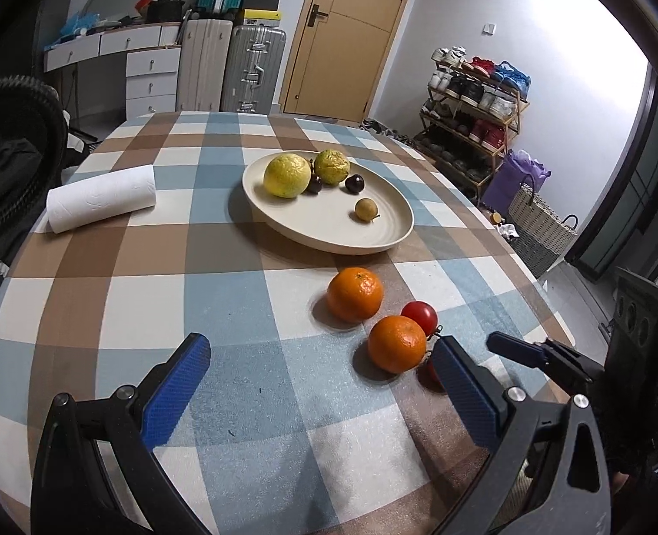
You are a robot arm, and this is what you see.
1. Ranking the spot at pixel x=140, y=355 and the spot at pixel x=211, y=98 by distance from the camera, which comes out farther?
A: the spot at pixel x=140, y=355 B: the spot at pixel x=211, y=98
B
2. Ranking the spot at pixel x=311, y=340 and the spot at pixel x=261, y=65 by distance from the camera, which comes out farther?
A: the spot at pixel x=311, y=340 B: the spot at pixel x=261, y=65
B
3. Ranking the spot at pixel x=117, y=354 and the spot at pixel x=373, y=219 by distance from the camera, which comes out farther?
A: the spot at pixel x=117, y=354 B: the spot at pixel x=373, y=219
B
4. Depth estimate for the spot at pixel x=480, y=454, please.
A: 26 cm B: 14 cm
B
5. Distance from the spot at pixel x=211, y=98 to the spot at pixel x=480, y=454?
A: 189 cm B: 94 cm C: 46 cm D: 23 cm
A
